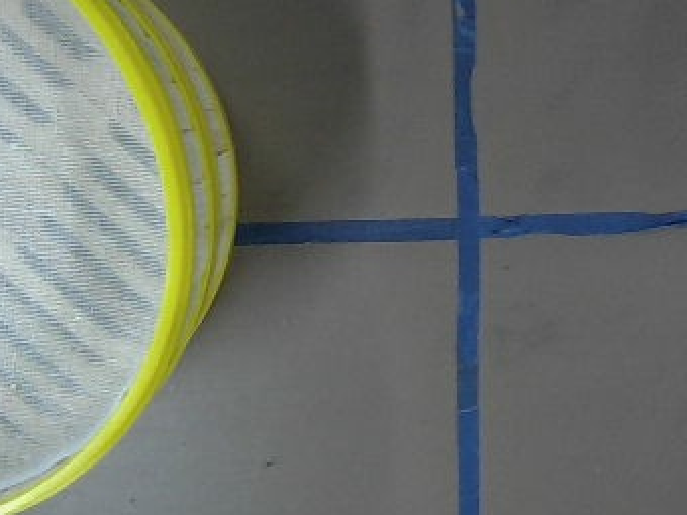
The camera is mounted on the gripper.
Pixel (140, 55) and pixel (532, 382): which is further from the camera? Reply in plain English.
Probably pixel (532, 382).
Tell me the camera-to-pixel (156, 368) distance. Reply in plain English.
Looks like 30.1cm.
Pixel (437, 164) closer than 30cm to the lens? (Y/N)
N
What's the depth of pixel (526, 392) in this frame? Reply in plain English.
Roughly 43.0cm from the viewpoint.
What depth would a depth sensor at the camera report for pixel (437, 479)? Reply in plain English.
43.8cm or so.
